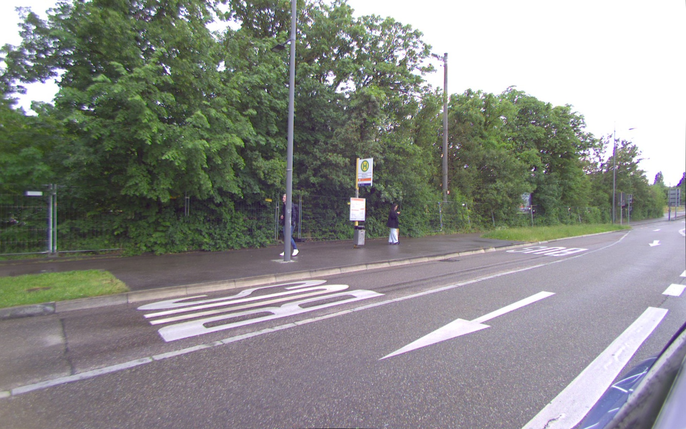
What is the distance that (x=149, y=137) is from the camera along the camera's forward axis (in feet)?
31.6

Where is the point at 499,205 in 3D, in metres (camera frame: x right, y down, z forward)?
(12.08, -0.37, 26.63)

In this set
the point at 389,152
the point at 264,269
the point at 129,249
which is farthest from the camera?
the point at 389,152

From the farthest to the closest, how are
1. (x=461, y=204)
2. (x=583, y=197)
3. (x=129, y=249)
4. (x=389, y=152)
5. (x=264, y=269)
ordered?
1. (x=583, y=197)
2. (x=461, y=204)
3. (x=389, y=152)
4. (x=129, y=249)
5. (x=264, y=269)

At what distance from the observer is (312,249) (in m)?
12.8

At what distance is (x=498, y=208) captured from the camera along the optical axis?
26571 millimetres

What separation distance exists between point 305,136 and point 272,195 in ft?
11.3

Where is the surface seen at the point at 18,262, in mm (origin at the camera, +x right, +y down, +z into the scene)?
(-8110, 1271, 8975)

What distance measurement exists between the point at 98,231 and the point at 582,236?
26.2 m

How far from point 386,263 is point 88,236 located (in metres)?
8.87

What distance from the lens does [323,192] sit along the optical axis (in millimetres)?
16376

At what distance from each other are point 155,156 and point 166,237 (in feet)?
9.07

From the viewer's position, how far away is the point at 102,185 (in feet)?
32.0

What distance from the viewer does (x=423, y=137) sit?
22.1m

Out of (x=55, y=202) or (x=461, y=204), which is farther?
(x=461, y=204)

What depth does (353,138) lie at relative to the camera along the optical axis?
15469mm

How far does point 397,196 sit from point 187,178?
33.3 feet

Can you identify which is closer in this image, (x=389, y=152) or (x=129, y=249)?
(x=129, y=249)

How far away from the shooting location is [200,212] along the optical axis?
12.6 metres

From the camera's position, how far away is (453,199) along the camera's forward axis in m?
24.2

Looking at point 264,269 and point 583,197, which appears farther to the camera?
point 583,197

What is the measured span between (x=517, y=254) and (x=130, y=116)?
13474 millimetres

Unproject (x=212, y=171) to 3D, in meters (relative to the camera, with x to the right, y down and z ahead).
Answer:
(-3.88, -1.17, 10.96)
